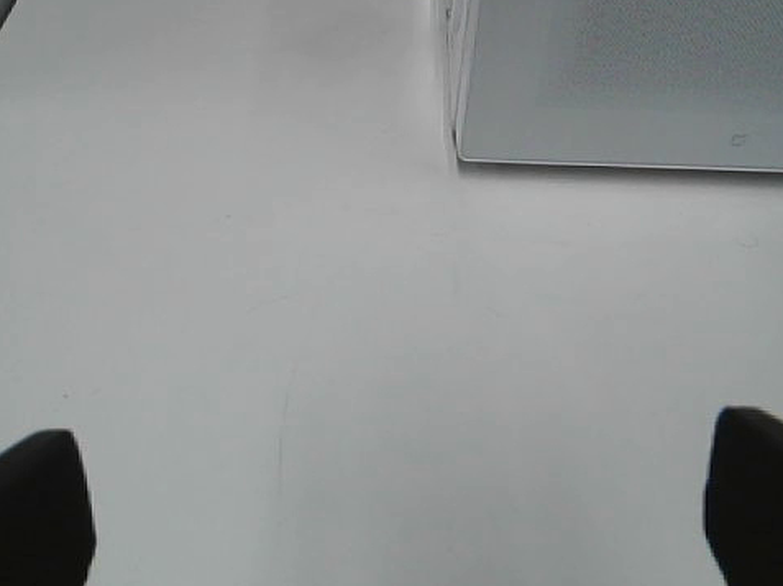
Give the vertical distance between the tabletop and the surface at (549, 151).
Its height is 0.024 m.

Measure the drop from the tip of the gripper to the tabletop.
The drop is 0.250 m.

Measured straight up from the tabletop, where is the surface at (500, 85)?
Its height is 0.076 m.

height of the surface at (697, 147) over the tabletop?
Its height is 0.030 m.

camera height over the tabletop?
The camera is at 0.363 m.

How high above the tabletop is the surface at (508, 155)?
It's 0.020 m up.

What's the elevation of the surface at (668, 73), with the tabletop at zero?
Its height is 0.084 m.

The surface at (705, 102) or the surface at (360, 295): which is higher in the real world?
The surface at (705, 102) is higher.

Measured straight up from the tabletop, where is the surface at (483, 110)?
It's 0.057 m up.

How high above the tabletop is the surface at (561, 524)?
Its height is 0.000 m.

